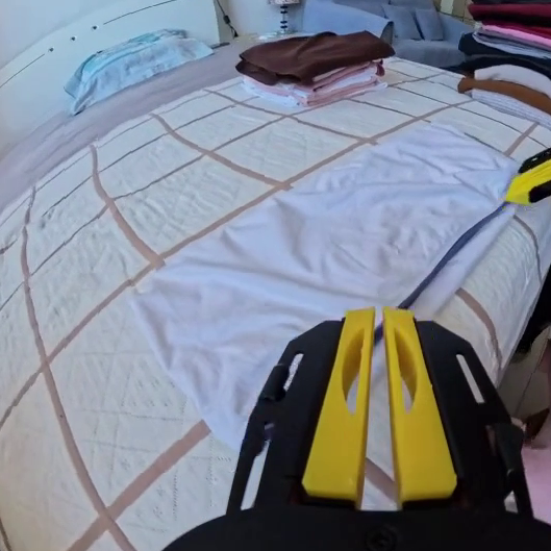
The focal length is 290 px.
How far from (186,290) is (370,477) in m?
0.23

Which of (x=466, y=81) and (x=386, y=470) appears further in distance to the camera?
(x=466, y=81)

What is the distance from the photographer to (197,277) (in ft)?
0.98

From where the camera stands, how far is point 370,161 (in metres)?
0.39

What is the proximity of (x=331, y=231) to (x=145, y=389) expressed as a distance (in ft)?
0.77

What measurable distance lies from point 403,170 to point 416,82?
0.58m

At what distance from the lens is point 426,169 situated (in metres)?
0.36

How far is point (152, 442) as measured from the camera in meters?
0.20

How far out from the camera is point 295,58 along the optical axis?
1.748 feet

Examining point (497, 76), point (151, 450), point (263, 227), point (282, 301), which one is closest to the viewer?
point (151, 450)

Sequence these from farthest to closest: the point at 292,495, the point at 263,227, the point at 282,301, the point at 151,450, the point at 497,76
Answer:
the point at 497,76
the point at 263,227
the point at 282,301
the point at 151,450
the point at 292,495

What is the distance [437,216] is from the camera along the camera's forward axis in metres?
0.30

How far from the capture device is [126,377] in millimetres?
245

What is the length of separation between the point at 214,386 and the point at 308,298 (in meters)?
0.11

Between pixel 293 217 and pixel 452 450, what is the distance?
303mm

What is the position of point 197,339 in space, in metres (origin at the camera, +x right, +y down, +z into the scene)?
(-0.069, 0.052, 0.252)

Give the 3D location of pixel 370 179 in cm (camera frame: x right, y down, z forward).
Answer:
(11.6, -12.8, 35.9)

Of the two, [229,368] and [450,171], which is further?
[450,171]

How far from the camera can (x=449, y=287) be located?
0.24 meters

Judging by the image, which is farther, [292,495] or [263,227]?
[263,227]

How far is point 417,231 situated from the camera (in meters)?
0.29

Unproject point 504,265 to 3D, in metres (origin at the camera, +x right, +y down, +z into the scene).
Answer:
(0.250, -0.020, 0.257)

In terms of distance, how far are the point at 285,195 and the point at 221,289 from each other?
15.2 centimetres
